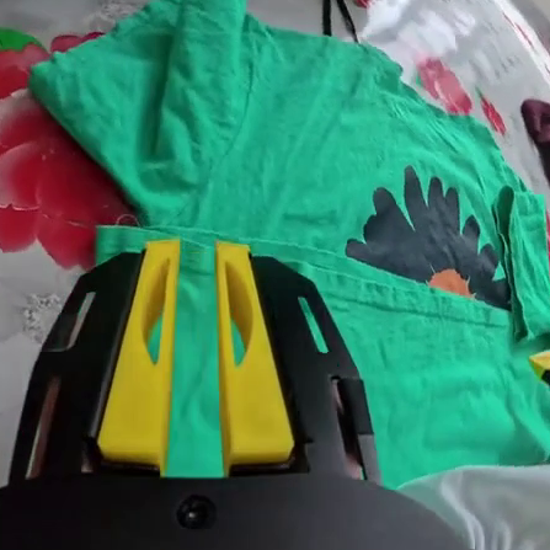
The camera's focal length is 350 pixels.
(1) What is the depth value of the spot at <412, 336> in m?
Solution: 0.290
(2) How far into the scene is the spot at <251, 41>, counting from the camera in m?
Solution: 0.260
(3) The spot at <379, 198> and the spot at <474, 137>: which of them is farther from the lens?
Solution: spot at <474, 137>
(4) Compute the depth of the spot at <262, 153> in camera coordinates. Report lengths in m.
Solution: 0.246
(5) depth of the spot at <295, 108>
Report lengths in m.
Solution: 0.267
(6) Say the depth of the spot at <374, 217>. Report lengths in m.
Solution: 0.293
